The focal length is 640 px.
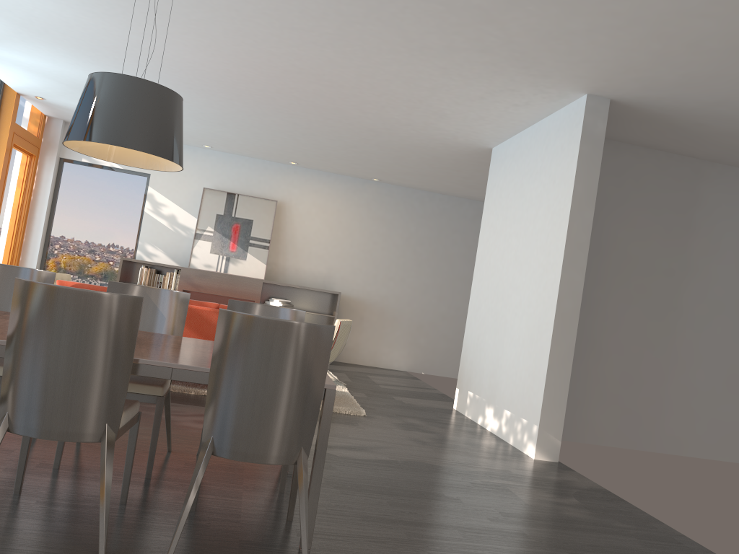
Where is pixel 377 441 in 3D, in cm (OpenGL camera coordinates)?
(7, -135, -510)

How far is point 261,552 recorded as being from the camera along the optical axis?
8.61 ft

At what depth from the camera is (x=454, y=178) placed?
9766 millimetres

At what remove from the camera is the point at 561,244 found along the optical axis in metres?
5.51

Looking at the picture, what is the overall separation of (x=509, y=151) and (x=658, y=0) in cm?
329

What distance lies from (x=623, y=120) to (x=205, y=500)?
5.01 m

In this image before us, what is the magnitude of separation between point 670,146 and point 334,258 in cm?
576

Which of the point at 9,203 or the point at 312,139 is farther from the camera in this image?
the point at 9,203

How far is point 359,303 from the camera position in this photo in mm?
10930

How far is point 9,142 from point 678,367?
8.87 m

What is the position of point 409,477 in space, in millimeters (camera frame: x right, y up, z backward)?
(261, -1340, -4165)

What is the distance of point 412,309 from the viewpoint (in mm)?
11081

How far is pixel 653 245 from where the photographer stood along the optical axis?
22.1 feet

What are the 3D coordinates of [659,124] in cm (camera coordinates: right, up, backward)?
(271, 137, -597)

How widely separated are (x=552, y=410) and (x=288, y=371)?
11.6 feet

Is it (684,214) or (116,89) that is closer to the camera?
(116,89)

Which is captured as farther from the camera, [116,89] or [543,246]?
[543,246]

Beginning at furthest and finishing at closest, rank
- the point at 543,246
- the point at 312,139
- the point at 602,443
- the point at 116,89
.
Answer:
the point at 312,139 > the point at 602,443 > the point at 543,246 > the point at 116,89

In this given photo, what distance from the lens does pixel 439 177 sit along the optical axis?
9.88 meters

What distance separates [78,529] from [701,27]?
445 cm

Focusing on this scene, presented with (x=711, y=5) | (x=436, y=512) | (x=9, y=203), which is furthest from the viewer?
(x=9, y=203)

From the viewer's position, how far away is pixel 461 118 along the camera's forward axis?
6.75m

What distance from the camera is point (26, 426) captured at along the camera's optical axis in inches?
94.4
